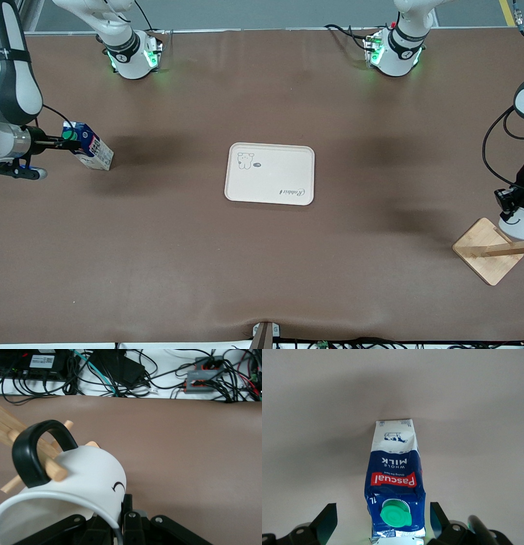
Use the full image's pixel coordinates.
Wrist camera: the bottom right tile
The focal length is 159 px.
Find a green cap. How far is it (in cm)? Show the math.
Location: (394, 513)
Endpoints: (380, 513), (410, 513)
Size in the image = 410 - 380 = 30 px
Real size ~ 3.3 cm
Distance = focal length * real size / size in the image = 159 * 3.3 / 30 = 17.5 cm
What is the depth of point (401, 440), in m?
0.26
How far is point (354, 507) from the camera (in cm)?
47.7
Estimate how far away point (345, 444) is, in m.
0.36
